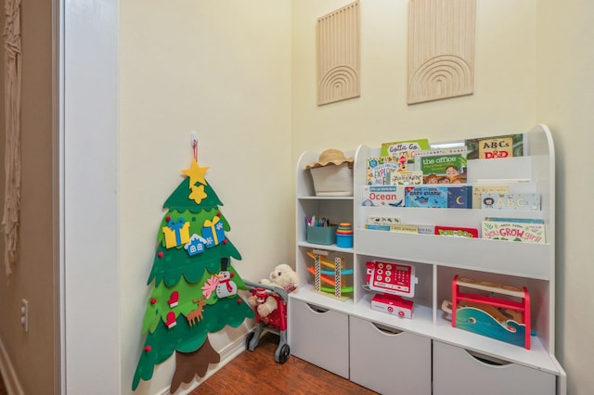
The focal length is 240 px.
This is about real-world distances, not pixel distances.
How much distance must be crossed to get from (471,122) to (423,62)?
0.46 metres

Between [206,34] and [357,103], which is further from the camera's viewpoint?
[357,103]

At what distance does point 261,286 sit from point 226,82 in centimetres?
124

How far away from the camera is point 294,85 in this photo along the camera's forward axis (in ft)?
6.49

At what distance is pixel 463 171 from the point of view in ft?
4.11

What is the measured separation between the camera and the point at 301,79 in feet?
6.38

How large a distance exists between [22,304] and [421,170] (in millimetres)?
1994

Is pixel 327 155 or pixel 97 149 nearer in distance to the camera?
pixel 97 149

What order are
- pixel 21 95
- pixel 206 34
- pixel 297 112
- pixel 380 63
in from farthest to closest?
1. pixel 297 112
2. pixel 380 63
3. pixel 206 34
4. pixel 21 95

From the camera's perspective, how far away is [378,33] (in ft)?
5.26

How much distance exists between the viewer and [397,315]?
1.27m

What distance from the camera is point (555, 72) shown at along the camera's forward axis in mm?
1049

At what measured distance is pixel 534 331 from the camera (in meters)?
1.16

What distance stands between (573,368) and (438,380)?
0.47 metres

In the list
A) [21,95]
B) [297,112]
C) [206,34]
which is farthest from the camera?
[297,112]

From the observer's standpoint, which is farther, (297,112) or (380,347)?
(297,112)

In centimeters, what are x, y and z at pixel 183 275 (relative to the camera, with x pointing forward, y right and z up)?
(118, -55, -38)

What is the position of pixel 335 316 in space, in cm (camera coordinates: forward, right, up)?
(134, 21, -65)

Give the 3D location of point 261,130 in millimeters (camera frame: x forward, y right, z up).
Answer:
(1700, -248, 467)

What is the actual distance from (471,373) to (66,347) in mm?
1469

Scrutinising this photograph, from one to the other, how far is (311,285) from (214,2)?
1.82 meters

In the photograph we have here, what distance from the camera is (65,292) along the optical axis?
0.71 metres

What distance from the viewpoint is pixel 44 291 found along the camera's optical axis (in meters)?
0.84
